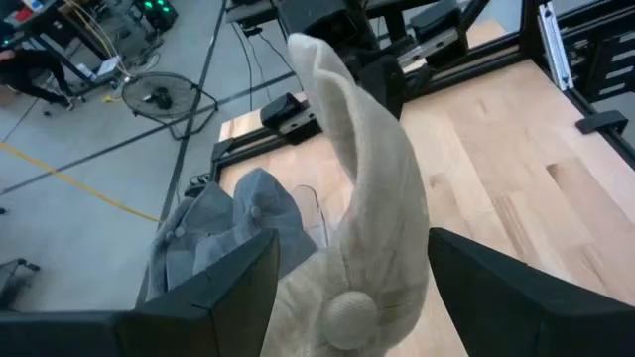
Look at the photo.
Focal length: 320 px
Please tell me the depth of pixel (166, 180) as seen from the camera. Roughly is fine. 96 in or so.
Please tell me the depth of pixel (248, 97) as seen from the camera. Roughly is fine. 105 in or so.
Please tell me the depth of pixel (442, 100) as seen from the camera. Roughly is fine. 26 in or so.
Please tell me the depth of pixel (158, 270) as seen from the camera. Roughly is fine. 17 in or so.
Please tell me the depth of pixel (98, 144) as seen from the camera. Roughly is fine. 129 in or so.
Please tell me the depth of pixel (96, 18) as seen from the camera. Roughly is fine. 152 in or so.
